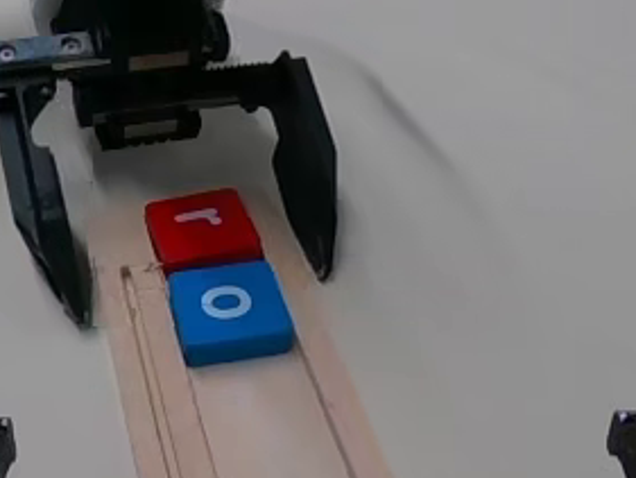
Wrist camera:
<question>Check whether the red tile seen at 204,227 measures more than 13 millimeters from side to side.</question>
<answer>Yes.</answer>
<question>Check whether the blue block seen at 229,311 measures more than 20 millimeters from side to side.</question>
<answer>Yes.</answer>
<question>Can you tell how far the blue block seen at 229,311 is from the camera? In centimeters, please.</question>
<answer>Roughly 25.1 centimeters from the viewpoint.</answer>
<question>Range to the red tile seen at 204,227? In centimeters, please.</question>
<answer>27.4 centimeters or so.</answer>
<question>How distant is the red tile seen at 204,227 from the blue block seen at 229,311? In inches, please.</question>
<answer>Close to 1.4 inches.</answer>
